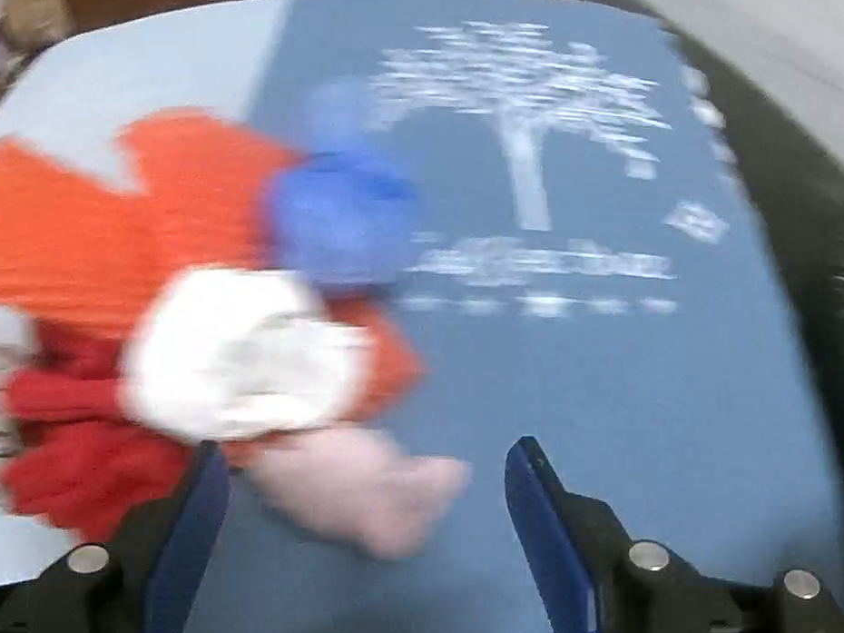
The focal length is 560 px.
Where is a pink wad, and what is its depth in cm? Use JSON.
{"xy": [377, 499], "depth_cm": 16.4}
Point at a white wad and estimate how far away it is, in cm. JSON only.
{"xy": [240, 367], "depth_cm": 15.7}
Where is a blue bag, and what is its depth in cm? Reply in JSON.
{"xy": [340, 231], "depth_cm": 20.3}
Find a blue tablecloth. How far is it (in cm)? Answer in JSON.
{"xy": [549, 412], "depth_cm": 21.4}
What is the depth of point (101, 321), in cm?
18.1
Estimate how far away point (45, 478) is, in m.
0.184
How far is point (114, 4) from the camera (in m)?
1.745
